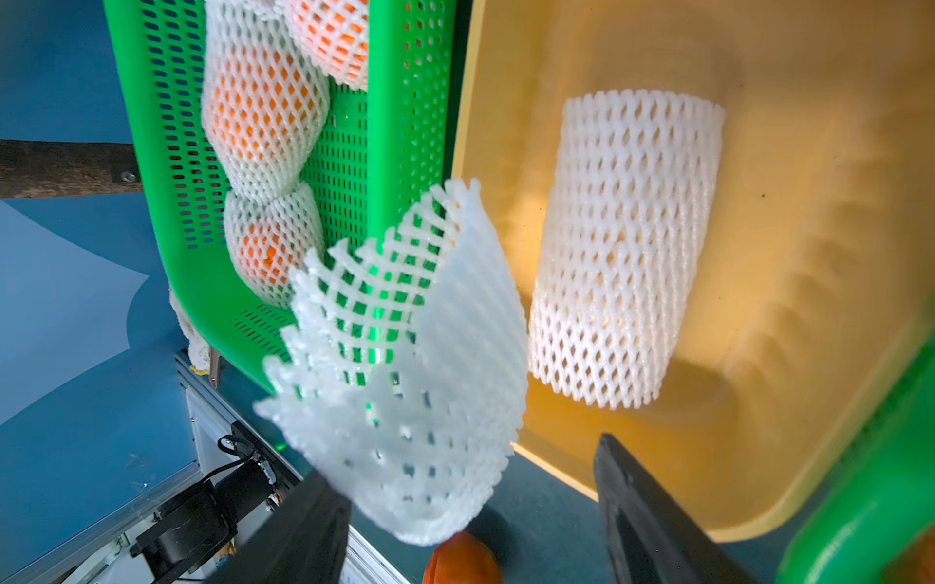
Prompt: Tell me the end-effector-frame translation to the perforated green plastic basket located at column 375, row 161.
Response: 1.6 inches to the left / 2.6 inches up / 3.1 inches forward

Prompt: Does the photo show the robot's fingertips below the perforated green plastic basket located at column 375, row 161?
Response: yes

